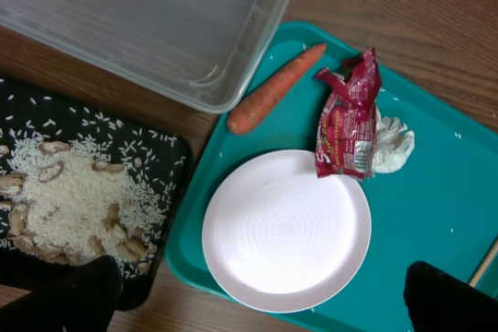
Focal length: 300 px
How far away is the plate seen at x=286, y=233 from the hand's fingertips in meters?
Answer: It measures 0.247m.
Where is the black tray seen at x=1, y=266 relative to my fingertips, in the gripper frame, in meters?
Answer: The gripper should go 0.261m left, 0.147m down and 0.150m forward.
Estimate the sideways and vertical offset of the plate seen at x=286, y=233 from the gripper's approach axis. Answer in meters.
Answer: To line the gripper up with the plate seen at x=286, y=233 in its own frame, it should move 0.026m right and 0.144m down.
